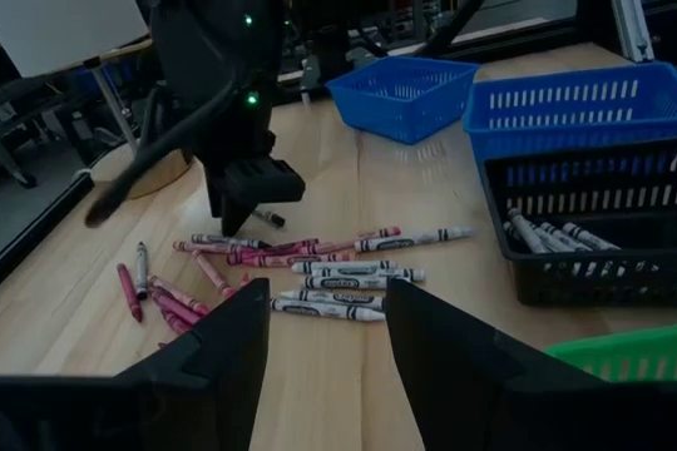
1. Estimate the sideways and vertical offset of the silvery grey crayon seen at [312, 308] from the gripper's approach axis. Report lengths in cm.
right 0.2 centimeters, down 9.5 centimeters
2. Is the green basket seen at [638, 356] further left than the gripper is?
nope
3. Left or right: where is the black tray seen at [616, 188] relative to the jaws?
right
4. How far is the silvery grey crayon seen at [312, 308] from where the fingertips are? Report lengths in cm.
approx. 18.0 centimeters
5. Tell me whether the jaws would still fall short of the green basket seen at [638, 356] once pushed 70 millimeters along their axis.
nope
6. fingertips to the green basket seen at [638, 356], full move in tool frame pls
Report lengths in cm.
right 12.8 centimeters, down 4.8 centimeters, forward 3.9 centimeters
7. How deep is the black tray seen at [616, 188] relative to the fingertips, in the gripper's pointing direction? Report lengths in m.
approx. 0.178 meters
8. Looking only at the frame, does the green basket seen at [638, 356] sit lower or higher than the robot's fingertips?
lower
